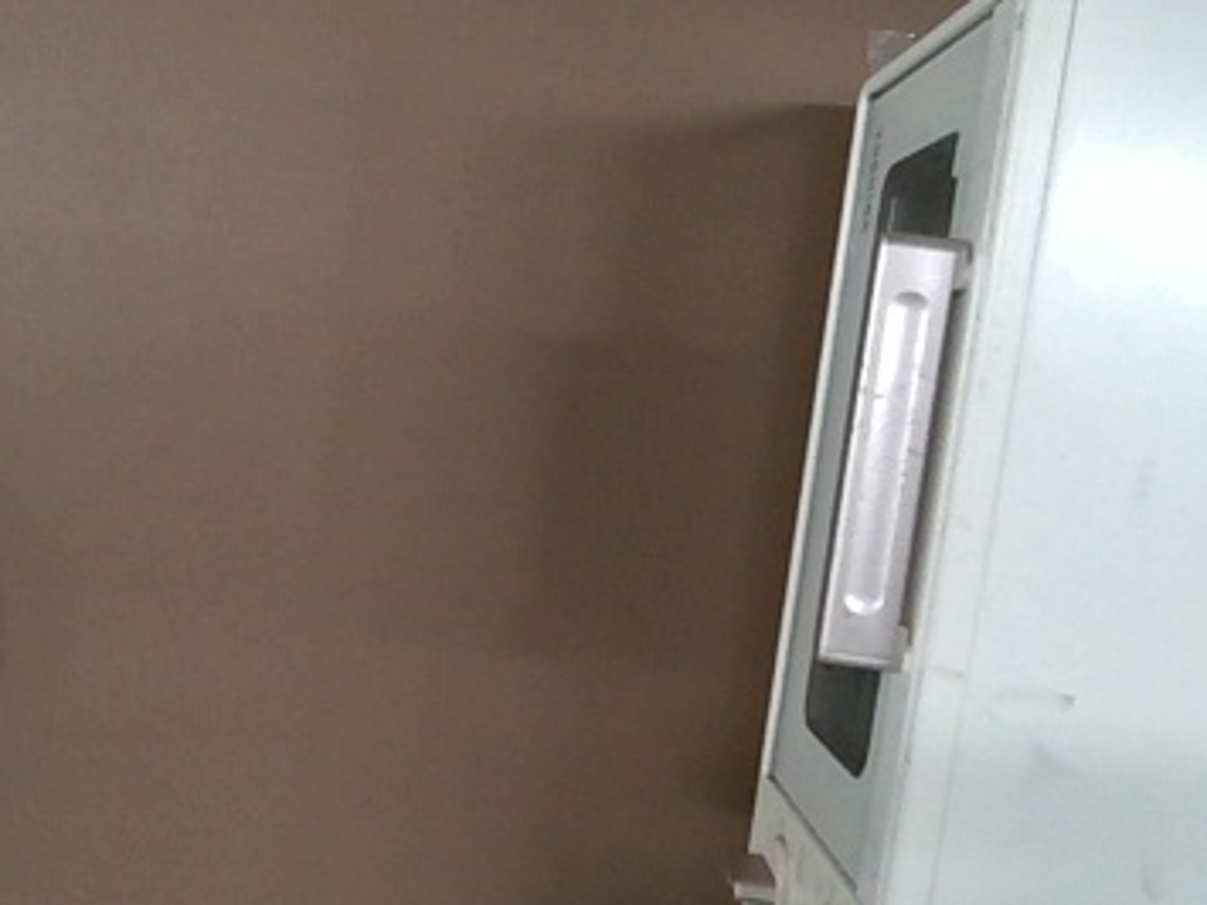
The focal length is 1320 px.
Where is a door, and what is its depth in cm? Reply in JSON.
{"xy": [827, 614], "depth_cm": 41.5}
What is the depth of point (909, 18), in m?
0.57
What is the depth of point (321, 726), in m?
0.61
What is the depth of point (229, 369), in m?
0.59
